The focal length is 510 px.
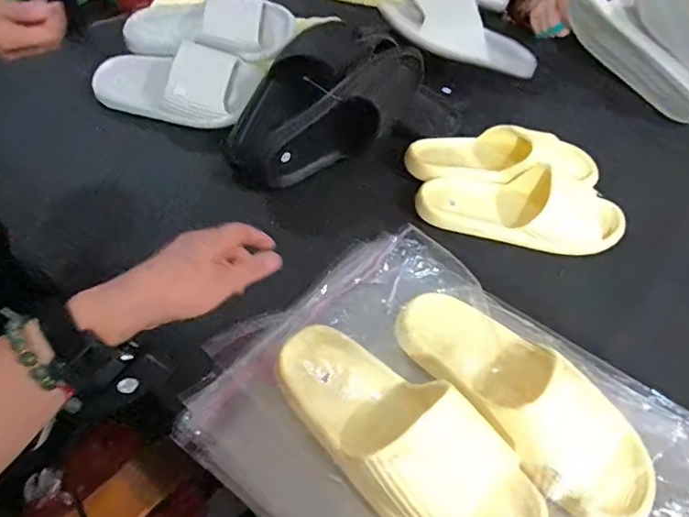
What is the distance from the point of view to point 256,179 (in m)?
0.625

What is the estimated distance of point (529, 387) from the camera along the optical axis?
17.27 inches

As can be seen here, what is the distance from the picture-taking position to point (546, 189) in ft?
1.983

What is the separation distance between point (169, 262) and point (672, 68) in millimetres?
750

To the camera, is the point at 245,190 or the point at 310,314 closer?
the point at 310,314

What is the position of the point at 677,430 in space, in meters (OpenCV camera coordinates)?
(0.287, 0.148, 0.451)

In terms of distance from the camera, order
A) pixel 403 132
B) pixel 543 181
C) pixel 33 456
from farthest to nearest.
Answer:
pixel 403 132, pixel 543 181, pixel 33 456

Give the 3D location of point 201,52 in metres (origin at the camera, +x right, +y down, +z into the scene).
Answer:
(-0.197, -0.282, 0.689)

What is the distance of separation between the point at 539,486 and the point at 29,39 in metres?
0.683

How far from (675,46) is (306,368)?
658 mm

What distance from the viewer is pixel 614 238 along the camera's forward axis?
0.614m

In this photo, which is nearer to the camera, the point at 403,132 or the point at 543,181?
the point at 543,181

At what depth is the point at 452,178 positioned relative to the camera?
0.667 meters

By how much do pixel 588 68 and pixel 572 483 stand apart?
73.8 centimetres

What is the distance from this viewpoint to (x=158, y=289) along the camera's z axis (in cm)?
36.4

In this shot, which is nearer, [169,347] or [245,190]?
[169,347]

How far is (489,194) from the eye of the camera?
661 millimetres

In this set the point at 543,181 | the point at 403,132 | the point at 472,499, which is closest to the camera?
the point at 472,499

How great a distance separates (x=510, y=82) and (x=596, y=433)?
0.623 metres

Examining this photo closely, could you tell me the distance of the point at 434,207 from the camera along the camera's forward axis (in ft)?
2.077

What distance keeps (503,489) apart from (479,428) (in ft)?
0.159

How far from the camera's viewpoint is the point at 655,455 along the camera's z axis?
43.1cm

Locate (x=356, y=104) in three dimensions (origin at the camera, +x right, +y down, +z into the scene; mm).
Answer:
(15, -193, 638)
